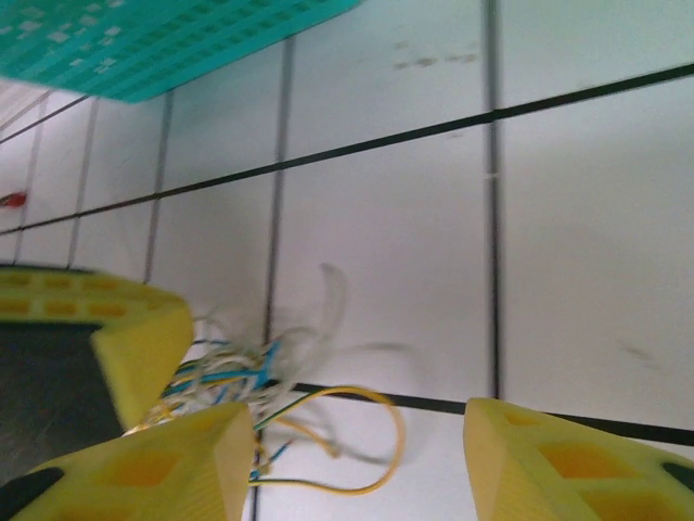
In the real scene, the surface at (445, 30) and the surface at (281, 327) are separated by five inches, point to point.
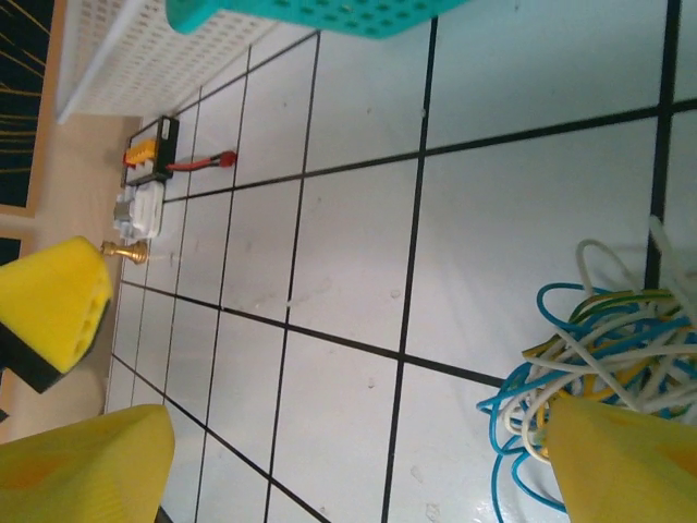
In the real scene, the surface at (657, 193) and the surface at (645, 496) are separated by four inches, point to point.
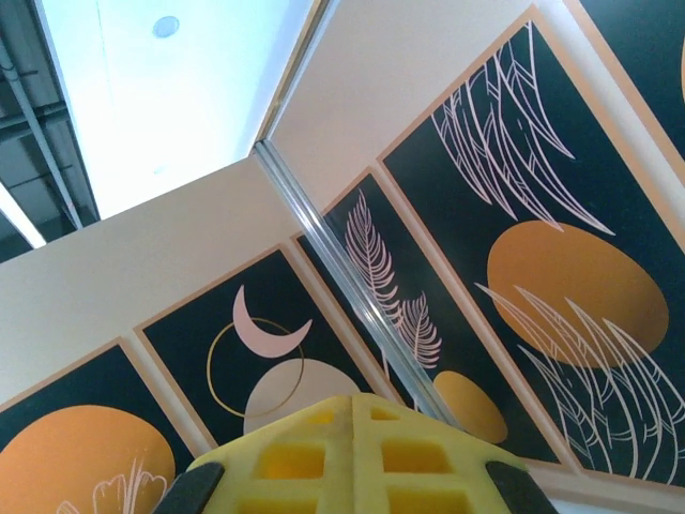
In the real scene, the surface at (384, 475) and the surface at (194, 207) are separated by thirty-three inches, point to point.
